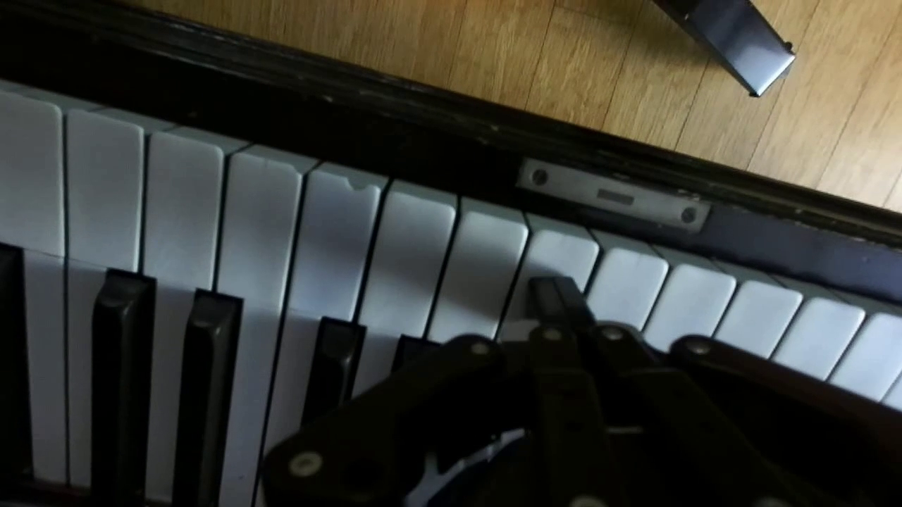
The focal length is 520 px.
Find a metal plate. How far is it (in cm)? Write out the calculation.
Pixel: (613, 196)
Edge pixels: (520, 172), (705, 218)
Size in the image = sqrt((705 - 520)^2 + (218 - 172)^2) = 191 px
Physical size: about 6.8 cm
Depth = focal length * physical size / size in the image = 520 * 6.8 / 191 = 18.5 cm
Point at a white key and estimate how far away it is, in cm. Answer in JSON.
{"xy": [563, 253], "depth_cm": 16.5}
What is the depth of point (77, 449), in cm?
19.2
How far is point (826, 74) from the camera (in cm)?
83.7
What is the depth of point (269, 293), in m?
0.17
